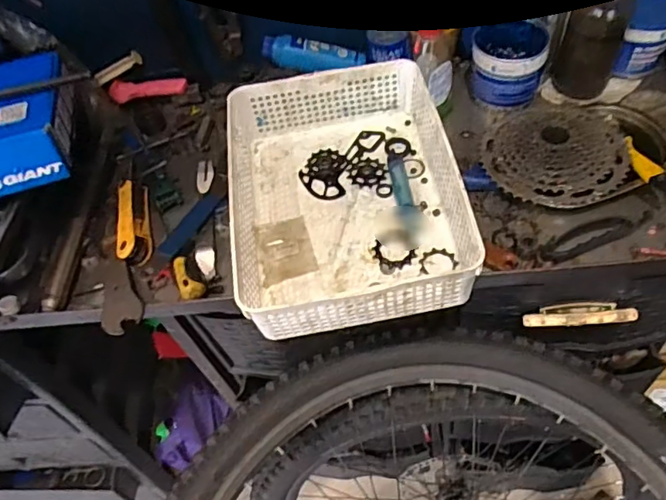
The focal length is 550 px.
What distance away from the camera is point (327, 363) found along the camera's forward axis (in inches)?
28.23

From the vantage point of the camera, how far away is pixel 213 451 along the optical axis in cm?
68.6

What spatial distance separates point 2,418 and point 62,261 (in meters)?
0.330

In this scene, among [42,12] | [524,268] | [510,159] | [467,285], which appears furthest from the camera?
[42,12]

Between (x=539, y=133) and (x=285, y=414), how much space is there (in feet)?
1.559

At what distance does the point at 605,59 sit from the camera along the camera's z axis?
70.2cm

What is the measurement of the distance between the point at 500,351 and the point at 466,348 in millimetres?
43

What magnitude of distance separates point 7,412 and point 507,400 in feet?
2.434

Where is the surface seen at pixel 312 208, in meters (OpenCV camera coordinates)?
(-0.024, -0.051, 0.673)

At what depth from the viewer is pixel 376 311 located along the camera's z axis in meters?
0.551

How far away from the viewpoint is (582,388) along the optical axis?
2.068ft

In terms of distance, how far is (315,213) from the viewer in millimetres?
668

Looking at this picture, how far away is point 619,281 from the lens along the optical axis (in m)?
0.651

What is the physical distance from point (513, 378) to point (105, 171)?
61.5cm

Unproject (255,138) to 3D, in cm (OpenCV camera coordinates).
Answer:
(-10.4, -15.1, 74.5)

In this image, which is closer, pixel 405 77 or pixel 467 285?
pixel 467 285

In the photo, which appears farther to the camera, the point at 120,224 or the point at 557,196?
the point at 120,224

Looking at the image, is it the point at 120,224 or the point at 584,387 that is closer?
the point at 584,387

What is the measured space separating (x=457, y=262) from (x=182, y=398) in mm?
864

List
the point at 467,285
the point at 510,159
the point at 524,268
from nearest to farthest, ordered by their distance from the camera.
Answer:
1. the point at 467,285
2. the point at 524,268
3. the point at 510,159

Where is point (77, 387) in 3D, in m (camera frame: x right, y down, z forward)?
(-0.450, 0.243, 0.990)

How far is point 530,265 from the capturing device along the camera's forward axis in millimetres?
608

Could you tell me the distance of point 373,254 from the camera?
2.058 feet
